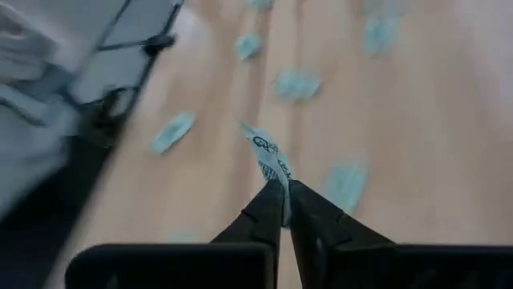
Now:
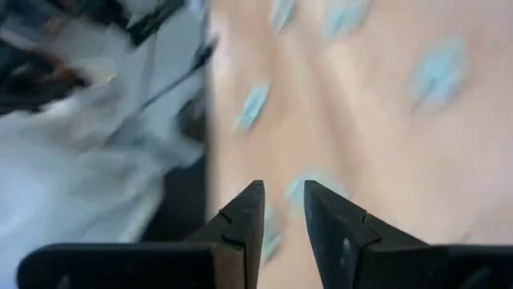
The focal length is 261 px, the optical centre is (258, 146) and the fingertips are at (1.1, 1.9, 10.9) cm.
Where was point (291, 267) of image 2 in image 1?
out of view
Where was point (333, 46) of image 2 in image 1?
[276, 106]
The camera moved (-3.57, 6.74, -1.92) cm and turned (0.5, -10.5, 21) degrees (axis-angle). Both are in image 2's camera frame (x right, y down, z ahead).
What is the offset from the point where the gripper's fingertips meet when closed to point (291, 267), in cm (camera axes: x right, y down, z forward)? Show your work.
In image 1: out of view, so can't triangulate
Depth by eye ≈ 24.1 cm
Right of the camera = (x - centre x) * depth / focal length = (291 - 258) * 24.1 / 261 = 3.0 cm
Down from the camera = (y - centre y) * depth / focal length = (267 - 146) * 24.1 / 261 = 11.2 cm
Offset = (right, down, depth) - fingertips = (3.0, 11.2, 24.1) - (1.1, 1.9, 10.9) = (1.9, 9.3, 13.2) cm
Between the fingers? no
